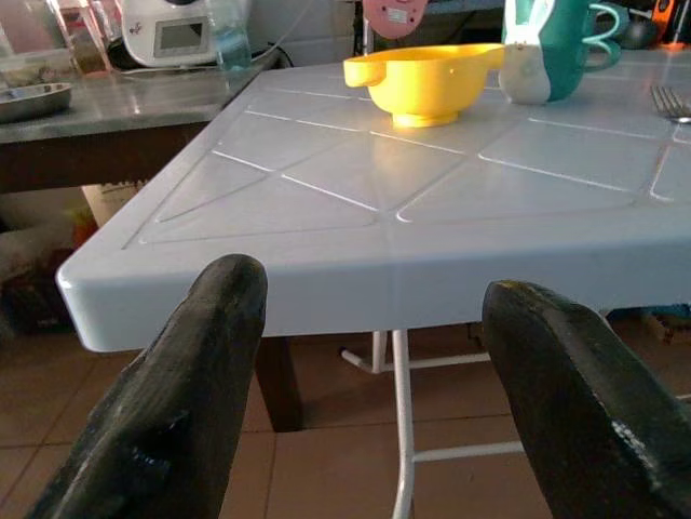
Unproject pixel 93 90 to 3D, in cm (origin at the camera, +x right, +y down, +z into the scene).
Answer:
(-48.5, -31.6, 83.5)

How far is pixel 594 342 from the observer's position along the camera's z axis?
70 mm

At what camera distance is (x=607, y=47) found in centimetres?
37.9

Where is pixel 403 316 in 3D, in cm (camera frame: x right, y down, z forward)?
(2.8, 3.0, 21.9)

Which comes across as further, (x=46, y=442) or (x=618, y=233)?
(x=46, y=442)

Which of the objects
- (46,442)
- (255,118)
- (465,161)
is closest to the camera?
(465,161)

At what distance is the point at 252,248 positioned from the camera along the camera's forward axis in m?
0.22

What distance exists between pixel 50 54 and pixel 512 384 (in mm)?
1217

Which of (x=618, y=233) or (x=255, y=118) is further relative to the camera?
(x=255, y=118)

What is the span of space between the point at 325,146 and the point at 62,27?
1.01 m

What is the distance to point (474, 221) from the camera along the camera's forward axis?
0.736 ft

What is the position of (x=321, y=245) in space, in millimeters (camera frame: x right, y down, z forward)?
(-13, -5, 213)

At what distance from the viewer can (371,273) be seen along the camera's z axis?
0.678ft

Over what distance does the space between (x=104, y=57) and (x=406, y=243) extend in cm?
116.2

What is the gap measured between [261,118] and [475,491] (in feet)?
2.56

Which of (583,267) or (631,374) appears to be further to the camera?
(583,267)

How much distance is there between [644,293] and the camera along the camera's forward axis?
0.722ft

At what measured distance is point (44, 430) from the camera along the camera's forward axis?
1.06 m

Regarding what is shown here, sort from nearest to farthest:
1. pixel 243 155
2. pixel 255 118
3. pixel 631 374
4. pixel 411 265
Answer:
pixel 631 374 < pixel 411 265 < pixel 243 155 < pixel 255 118

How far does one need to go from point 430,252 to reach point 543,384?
131mm

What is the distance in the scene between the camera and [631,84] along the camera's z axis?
1.547 feet

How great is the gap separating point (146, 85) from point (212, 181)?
63.9 cm

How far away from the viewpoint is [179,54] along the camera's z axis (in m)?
0.92
